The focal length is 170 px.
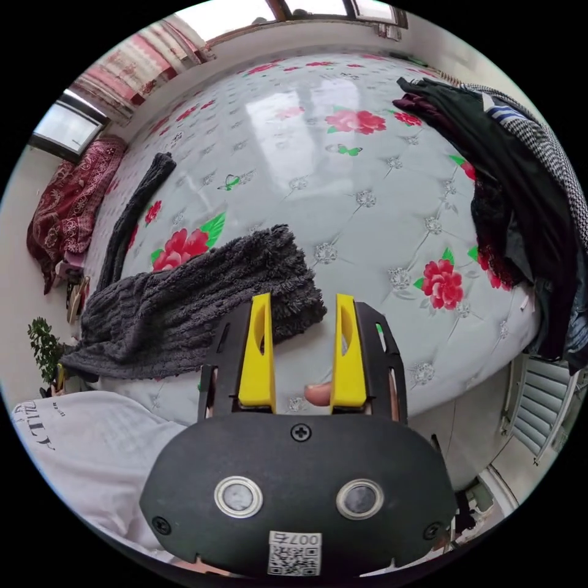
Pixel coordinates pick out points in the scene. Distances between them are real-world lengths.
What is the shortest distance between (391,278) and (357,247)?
6.2 cm

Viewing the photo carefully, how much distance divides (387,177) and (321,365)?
0.309 meters

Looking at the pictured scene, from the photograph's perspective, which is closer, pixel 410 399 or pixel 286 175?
pixel 410 399

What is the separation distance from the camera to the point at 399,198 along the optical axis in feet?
0.687

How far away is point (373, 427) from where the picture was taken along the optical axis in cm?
4.4

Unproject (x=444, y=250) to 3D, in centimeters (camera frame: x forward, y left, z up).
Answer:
(19.0, -21.9, 7.3)

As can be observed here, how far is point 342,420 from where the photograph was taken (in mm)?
47

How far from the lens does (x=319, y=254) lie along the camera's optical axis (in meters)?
0.230

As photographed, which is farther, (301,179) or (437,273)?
(301,179)

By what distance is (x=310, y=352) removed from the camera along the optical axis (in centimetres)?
22.3

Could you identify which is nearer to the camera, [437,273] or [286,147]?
[437,273]

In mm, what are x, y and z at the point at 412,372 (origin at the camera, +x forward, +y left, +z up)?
(186, -156, -96)

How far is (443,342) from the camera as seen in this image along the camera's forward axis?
0.180 metres

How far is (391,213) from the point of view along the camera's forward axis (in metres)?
0.211

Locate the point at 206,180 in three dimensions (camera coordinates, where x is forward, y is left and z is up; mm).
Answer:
(301, 201, 270)

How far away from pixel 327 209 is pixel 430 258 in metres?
0.167

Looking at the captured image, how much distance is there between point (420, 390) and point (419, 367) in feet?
0.114

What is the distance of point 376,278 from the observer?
21.1 centimetres

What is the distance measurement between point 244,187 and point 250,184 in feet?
0.042

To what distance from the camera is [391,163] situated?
21.5cm
